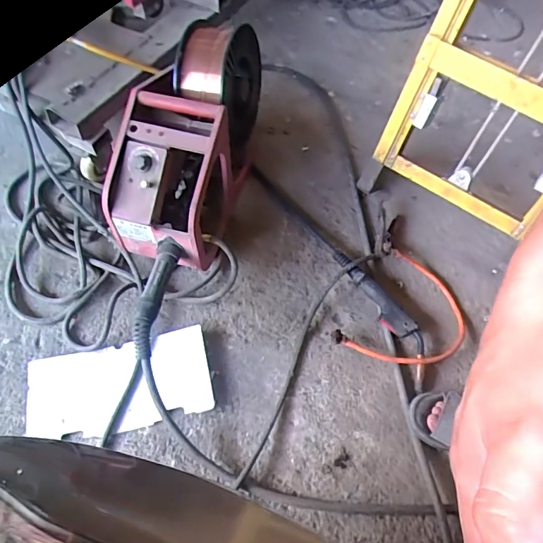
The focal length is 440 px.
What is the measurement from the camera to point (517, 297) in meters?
0.175

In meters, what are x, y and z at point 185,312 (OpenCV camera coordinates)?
(-0.188, 0.090, 0.959)

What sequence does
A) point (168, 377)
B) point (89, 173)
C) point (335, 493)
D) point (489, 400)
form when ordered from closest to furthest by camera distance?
point (489, 400) < point (335, 493) < point (168, 377) < point (89, 173)

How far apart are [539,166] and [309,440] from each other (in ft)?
3.680

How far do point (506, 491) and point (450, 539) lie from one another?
0.773 metres

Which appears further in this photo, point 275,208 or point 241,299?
point 275,208

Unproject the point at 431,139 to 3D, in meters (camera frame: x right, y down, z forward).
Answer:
(0.443, -0.365, 1.215)

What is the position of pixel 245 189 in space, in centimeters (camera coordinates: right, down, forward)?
(-6.5, -20.7, 110.3)

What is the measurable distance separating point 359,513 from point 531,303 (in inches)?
28.42

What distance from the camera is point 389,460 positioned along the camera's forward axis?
0.818 metres

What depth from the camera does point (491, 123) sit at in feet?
2.940

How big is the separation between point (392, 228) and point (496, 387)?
95.0cm

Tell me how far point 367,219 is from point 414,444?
0.537 metres

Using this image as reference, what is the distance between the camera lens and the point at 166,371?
869 mm

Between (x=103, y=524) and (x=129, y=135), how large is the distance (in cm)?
74.4

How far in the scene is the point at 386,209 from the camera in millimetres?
1094

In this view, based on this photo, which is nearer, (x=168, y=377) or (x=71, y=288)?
(x=168, y=377)

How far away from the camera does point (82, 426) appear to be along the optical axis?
2.696 feet

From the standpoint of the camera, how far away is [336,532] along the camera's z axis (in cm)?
75.2

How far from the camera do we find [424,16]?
1592 millimetres

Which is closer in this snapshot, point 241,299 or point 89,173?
point 241,299

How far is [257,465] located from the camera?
31.74 inches

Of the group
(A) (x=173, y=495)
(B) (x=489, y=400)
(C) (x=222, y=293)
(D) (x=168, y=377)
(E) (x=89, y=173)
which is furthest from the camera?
(E) (x=89, y=173)
